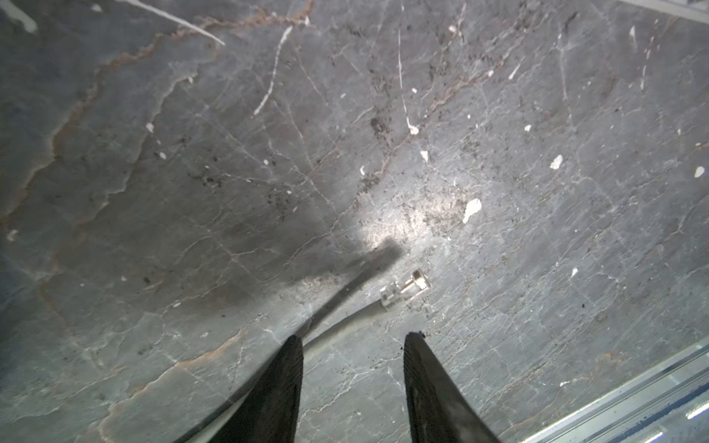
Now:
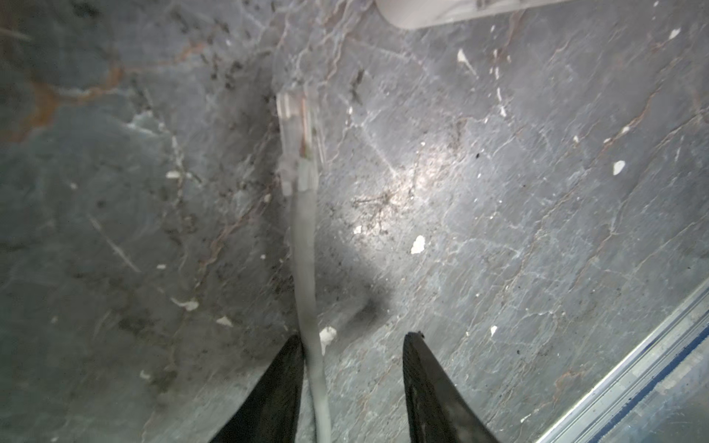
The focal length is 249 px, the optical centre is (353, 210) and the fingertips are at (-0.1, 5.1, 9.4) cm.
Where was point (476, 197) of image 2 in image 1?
[603, 143]
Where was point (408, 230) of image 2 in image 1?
[555, 146]
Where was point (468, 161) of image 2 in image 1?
[609, 112]
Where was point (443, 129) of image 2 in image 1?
[604, 78]
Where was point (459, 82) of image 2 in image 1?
[625, 49]
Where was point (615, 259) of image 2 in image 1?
[674, 256]
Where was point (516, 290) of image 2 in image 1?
[601, 243]
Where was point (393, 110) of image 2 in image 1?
[582, 49]
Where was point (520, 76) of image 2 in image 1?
[661, 64]
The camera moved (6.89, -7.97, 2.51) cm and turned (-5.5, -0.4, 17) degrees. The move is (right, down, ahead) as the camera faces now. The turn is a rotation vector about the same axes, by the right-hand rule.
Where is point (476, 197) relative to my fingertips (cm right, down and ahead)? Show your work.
Match in image 1: (603, 143)
Lens distortion: small
With the camera's turn undone = (603, 143) rotated by (5.5, 0.4, -17) degrees = (582, 41)
Shift in y = 41 - 197 = -156 px
Pixels from centre = 41 - 210 = -169 px
Depth = (focal length × move down - pixels from centre × move ahead) / shift = (249 × (-7.97) - (-169) × 2.51) / (-156) = (-1984.53 - (-424.19)) / (-156) = -1560.34 / (-156) = 10.0 cm
Right of the camera = (x - centre x) × depth / focal length = (476 - 353) × 10.0 / 249 = 4.9 cm
Down from the camera = (y - centre y) × depth / focal length = (197 - 210) × 10.0 / 249 = -0.5 cm
Offset = (right, down, depth) - fingertips = (4.9, -0.5, 10.0) - (-0.1, 5.1, 9.4) = (5.0, -5.6, 0.6) cm
If I closed now, would that point be between the fingertips? no
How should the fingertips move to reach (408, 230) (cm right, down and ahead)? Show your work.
Match in image 1: (555, 146)
Lens distortion: small
With the camera's turn undone = (555, 146) rotated by (5.5, 0.4, -17) degrees = (534, 60)
Shift in y = 60 - 230 = -170 px
Pixels from centre = 60 - 210 = -150 px
Depth = (focal length × move down - pixels from centre × move ahead) / shift = (249 × (-7.97) - (-150) × 2.51) / (-170) = (-1984.53 - (-376.5)) / (-170) = -1608.03 / (-170) = 9.5 cm
Right of the camera = (x - centre x) × depth / focal length = (408 - 353) × 9.5 / 249 = 2.1 cm
Down from the camera = (y - centre y) × depth / focal length = (230 - 210) × 9.5 / 249 = 0.8 cm
Offset = (right, down, depth) - fingertips = (2.1, 0.8, 9.5) - (-0.1, 5.1, 9.4) = (2.2, -4.3, 0.1) cm
If I closed now, would that point be between the fingertips? no
